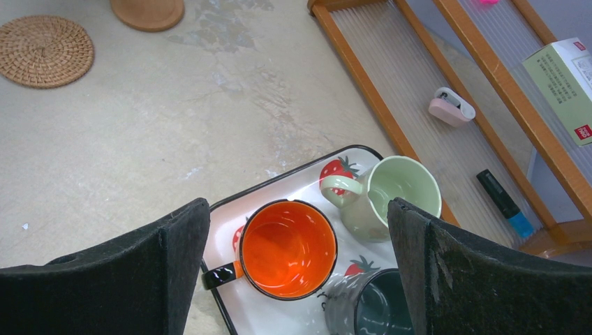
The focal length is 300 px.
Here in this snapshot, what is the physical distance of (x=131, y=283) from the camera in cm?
8.1

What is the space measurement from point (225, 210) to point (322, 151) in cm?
15.1

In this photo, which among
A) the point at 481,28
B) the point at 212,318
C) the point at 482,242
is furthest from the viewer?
the point at 481,28

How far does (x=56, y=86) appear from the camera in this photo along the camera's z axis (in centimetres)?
33.9

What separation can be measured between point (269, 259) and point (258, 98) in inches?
8.27

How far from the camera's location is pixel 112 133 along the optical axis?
13.43 inches

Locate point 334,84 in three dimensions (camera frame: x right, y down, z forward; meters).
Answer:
(0.048, -0.132, 0.452)

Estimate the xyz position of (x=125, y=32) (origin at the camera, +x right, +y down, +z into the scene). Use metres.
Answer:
(-0.227, -0.181, 0.386)

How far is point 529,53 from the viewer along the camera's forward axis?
35.4 centimetres

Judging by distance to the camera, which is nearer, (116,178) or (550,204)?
(116,178)

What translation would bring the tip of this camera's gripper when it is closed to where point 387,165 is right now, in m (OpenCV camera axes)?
(0.097, -0.023, 0.185)

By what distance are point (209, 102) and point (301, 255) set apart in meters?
0.22

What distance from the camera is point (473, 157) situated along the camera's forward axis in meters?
0.47

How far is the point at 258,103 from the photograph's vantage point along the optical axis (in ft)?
1.33

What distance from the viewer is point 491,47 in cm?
33.7

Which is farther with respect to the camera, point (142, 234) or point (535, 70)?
point (535, 70)

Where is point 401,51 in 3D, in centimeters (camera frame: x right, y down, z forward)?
(16.8, -20.5, 50.9)

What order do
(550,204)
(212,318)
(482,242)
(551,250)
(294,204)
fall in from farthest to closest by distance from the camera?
(550,204) > (551,250) > (212,318) > (294,204) > (482,242)

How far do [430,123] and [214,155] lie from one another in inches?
13.00

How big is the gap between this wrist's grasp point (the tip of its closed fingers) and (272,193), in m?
0.22

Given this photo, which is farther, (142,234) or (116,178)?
(116,178)

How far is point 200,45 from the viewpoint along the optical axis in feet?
1.35

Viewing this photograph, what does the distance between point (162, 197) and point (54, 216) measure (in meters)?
0.10

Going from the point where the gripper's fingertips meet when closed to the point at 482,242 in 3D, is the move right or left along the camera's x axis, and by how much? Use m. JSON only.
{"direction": "right", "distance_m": 0.056}

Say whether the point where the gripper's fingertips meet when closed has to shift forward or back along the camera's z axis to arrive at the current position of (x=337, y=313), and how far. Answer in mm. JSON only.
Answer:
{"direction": "forward", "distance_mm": 154}

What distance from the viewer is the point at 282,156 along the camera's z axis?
1.282ft

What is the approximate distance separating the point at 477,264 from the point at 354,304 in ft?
0.71
